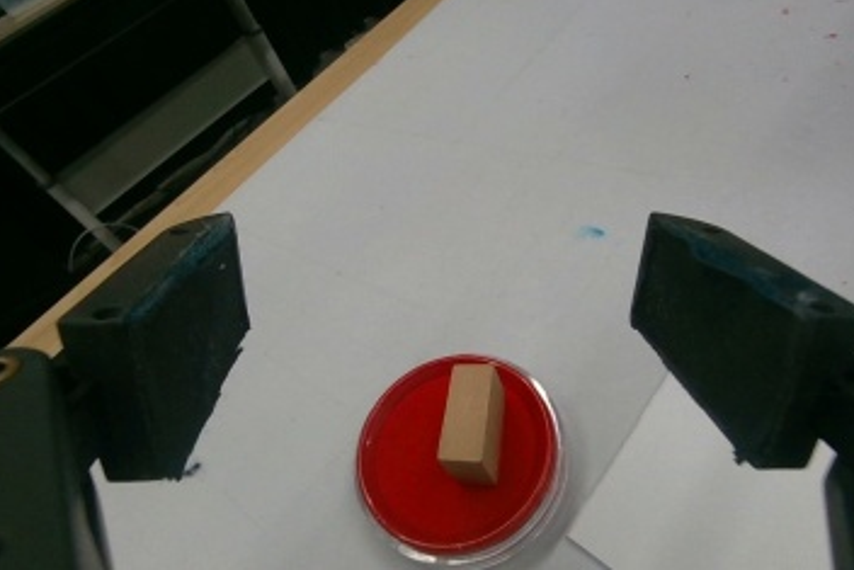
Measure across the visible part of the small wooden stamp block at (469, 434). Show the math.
Physical size ≈ 3.9 cm
Endpoints: (466, 480), (476, 364)
Size in the image = √((476 - 466)² + (480 - 364)²) = 116 px
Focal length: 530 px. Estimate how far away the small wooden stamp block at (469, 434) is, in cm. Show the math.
Depth = focal length × physical size / size in the image = 530 × 3.9 / 116 = 17.8 cm
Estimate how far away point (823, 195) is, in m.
0.225
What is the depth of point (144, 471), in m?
0.074
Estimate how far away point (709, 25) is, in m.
0.331
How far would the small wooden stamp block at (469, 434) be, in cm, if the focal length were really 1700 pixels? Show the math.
Depth = focal length × physical size / size in the image = 1700 × 3.9 / 116 = 57.2 cm
